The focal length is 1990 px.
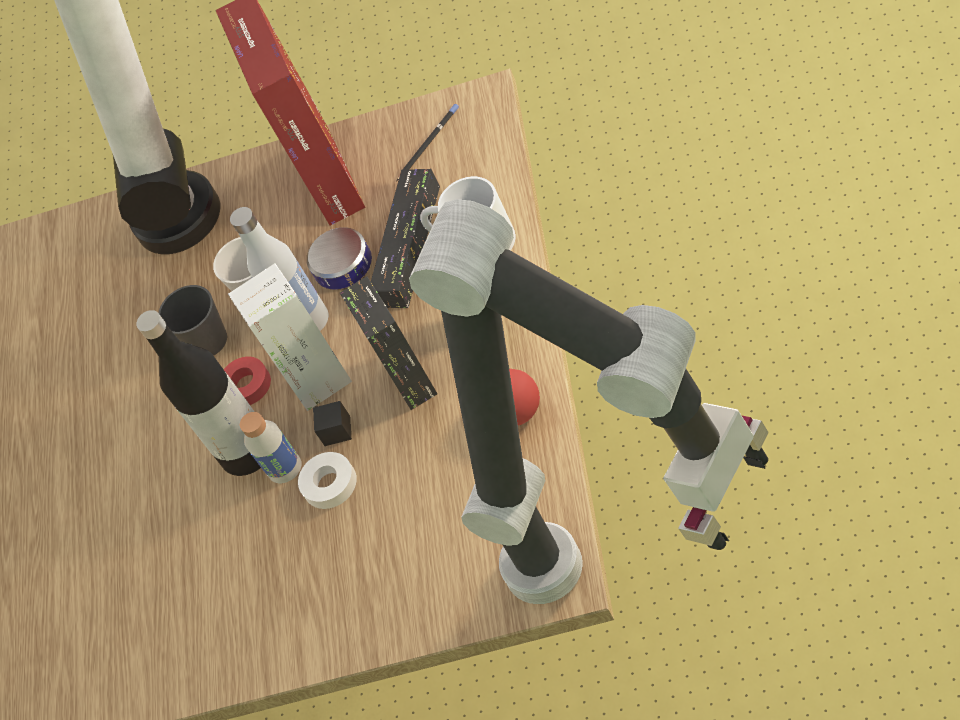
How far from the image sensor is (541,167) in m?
3.61

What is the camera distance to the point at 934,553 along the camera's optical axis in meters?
2.96

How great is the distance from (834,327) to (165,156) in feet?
3.76

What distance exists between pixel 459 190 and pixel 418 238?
93 millimetres

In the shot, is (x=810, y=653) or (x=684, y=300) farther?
(x=684, y=300)

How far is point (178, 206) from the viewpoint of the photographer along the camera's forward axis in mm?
2762

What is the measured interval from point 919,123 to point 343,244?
1.21 meters

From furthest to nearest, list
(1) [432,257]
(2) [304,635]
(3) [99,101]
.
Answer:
1. (3) [99,101]
2. (2) [304,635]
3. (1) [432,257]

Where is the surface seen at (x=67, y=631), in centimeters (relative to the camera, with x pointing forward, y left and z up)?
(251.6, 52.1, -34.3)

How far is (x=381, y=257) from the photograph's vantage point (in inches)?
104.37

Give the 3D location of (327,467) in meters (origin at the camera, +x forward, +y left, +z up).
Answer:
(2.518, 0.193, -0.136)

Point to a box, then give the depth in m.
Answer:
(290, 336), 2.488 m

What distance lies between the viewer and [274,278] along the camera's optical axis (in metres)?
2.47

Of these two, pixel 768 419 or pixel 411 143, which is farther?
pixel 768 419

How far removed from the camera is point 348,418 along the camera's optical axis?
2560 mm

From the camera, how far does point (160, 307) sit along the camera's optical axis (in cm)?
266.9

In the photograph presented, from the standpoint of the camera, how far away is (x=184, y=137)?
3.93 m

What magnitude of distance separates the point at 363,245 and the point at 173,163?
0.30 meters
